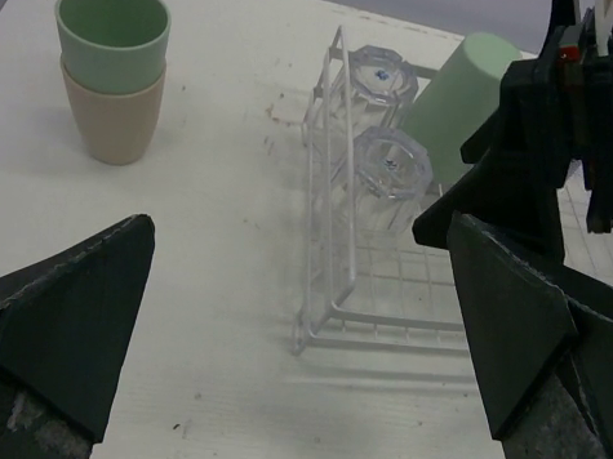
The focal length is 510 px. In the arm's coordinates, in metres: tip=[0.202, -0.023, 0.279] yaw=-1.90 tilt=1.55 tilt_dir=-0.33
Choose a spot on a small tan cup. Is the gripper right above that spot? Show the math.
Small tan cup: pixel (116, 124)
Where the gripper would land: (206, 449)
Offset right in the image ≈ -0.108 m
Offset up in the image ≈ 0.209 m
Image right, in the arm's axes = (cos(yaw), sin(yaw)) = (cos(-1.90), sin(-1.90)) = (-0.323, -0.946)
Image up, in the arm's axes = (-sin(yaw), cos(yaw)) = (0.946, -0.323)
Move = offset right * image right + offset up * image up = -0.108 * (-0.323, -0.946) + 0.209 * (0.946, -0.323) = (0.233, 0.035) m
Target = tip + move = (0.202, -0.023) + (0.233, 0.035) = (0.435, 0.012) m
Distance to move = sqrt(0.233^2 + 0.035^2) = 0.236 m
Lined up (within 0.02 m)? 0.236 >= 0.02, so no
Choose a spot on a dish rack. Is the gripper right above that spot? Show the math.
Dish rack: pixel (377, 292)
Where the gripper would land: (206, 449)
Offset right in the image ≈ 0.133 m
Offset up in the image ≈ 0.133 m
Image right, in the arm's axes = (cos(yaw), sin(yaw)) = (cos(-1.90), sin(-1.90)) = (-0.323, -0.946)
Image up, in the arm's axes = (-sin(yaw), cos(yaw)) = (0.946, -0.323)
Move = offset right * image right + offset up * image up = 0.133 * (-0.323, -0.946) + 0.133 * (0.946, -0.323) = (0.083, -0.169) m
Target = tip + move = (0.202, -0.023) + (0.083, -0.169) = (0.285, -0.192) m
Distance to move = sqrt(0.083^2 + (-0.169)^2) = 0.188 m
Lined up (within 0.02 m)? 0.188 >= 0.02, so no
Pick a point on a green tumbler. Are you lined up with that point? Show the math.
Green tumbler: pixel (461, 98)
Where the gripper would land: (206, 449)
Offset right in the image ≈ 0.163 m
Offset up in the image ≈ 0.245 m
Image right, in the arm's axes = (cos(yaw), sin(yaw)) = (cos(-1.90), sin(-1.90)) = (-0.323, -0.946)
Image up, in the arm's axes = (-sin(yaw), cos(yaw)) = (0.946, -0.323)
Move = offset right * image right + offset up * image up = 0.163 * (-0.323, -0.946) + 0.245 * (0.946, -0.323) = (0.179, -0.233) m
Target = tip + move = (0.202, -0.023) + (0.179, -0.233) = (0.381, -0.256) m
Distance to move = sqrt(0.179^2 + (-0.233)^2) = 0.294 m
Lined up (within 0.02 m)? 0.294 >= 0.02, so no
